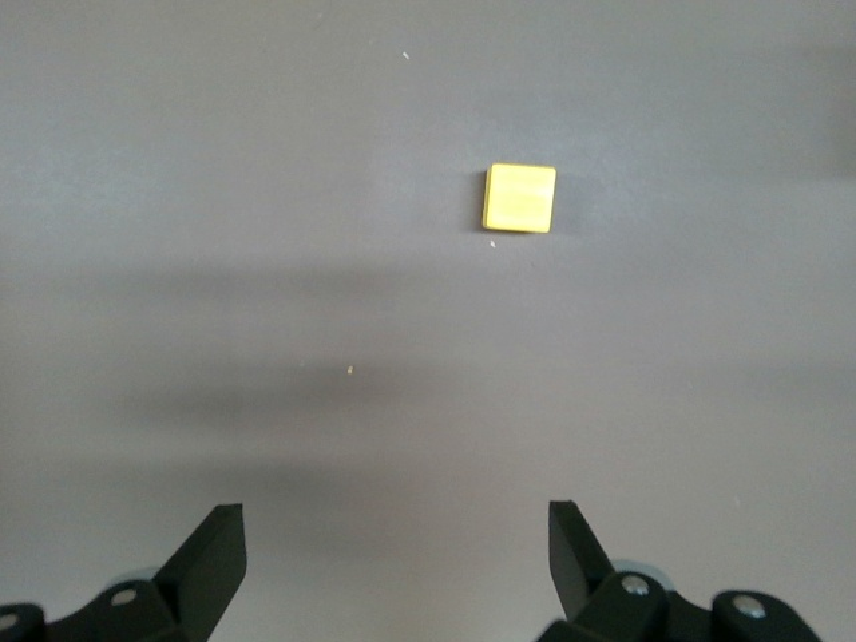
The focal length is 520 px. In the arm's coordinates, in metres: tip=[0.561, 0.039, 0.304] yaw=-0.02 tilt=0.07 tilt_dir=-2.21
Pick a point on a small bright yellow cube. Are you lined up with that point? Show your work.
Small bright yellow cube: pixel (518, 190)
Where the gripper would land: (430, 330)
Gap right in the picture: about 0.070 m
Gap up in the picture: about 0.116 m
Picture right, in the arm's axes = (cos(yaw), sin(yaw)) = (cos(-0.02), sin(-0.02)) = (1.000, -0.020)
Picture up, in the arm's axes = (-sin(yaw), cos(yaw)) = (0.020, 1.000)
Move = gap right * picture right + gap up * picture up = 0.070 * (1.000, -0.020) + 0.116 * (0.020, 1.000) = (0.072, 0.115) m
New position = tip + move = (0.561, 0.039) + (0.072, 0.115) = (0.633, 0.154) m
Length of the move = sqrt(0.072^2 + 0.115^2) = 0.136 m
Lined up (within 0.02 m)? 0.136 >= 0.02, so no
